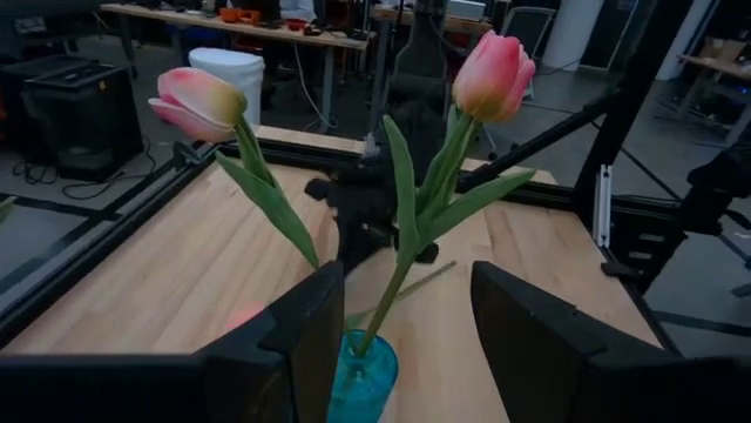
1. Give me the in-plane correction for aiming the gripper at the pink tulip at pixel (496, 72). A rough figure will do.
right by 54 mm / up by 58 mm
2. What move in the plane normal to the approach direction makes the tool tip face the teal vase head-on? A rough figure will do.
left by 20 mm / down by 173 mm
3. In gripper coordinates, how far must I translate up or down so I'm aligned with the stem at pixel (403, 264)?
down by 67 mm
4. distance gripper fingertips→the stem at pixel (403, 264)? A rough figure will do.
155 mm
